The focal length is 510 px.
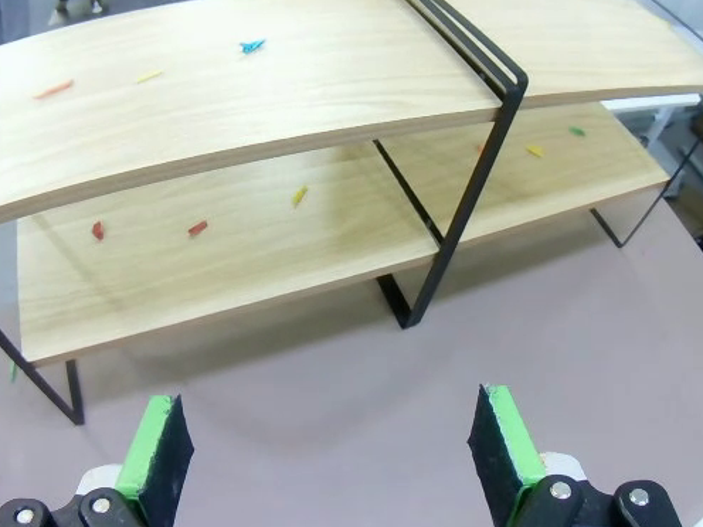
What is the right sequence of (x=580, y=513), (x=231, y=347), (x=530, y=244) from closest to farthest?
(x=580, y=513)
(x=231, y=347)
(x=530, y=244)

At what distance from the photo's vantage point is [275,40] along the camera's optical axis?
37.4 centimetres

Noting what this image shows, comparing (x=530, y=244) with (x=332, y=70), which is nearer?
(x=332, y=70)

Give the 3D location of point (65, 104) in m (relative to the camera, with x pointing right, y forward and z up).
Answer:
(-0.189, 0.296, 0.108)

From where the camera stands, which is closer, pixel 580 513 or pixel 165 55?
pixel 580 513

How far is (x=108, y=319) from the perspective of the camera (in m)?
0.385

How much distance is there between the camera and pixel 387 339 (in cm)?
60.3

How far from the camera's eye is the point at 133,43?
350mm

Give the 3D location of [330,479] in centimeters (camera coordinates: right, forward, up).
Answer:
(-1.9, 50.9, -22.7)

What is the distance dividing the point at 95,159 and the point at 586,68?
0.418m

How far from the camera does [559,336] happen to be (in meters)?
0.636

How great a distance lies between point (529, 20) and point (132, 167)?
0.410 meters

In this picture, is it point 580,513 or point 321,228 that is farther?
point 321,228

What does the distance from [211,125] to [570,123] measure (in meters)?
0.595

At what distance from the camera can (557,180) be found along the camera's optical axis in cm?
64.3

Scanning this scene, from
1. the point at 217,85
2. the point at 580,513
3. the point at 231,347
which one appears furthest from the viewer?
the point at 231,347

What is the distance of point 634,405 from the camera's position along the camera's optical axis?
0.596 meters

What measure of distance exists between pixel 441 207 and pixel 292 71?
0.777 feet

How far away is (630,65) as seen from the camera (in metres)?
0.455

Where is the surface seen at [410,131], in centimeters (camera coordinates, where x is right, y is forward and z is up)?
(4.2, 34.9, 9.2)

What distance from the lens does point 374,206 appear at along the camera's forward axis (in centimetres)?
51.8

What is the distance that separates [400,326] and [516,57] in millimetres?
334

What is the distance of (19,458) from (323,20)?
1.690ft
